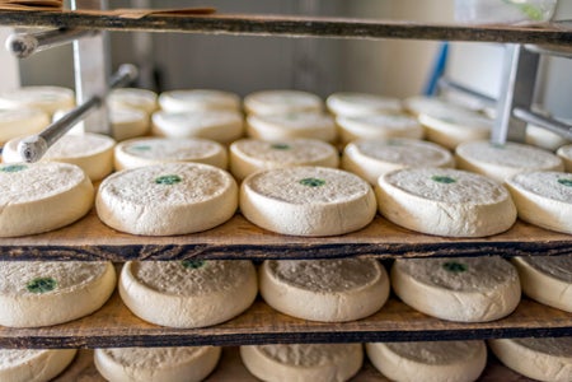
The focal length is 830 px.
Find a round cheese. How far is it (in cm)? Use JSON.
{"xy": [167, 199], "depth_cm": 78.1}
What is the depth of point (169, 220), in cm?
76.3
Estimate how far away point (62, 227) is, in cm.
78.2
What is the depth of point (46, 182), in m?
0.806
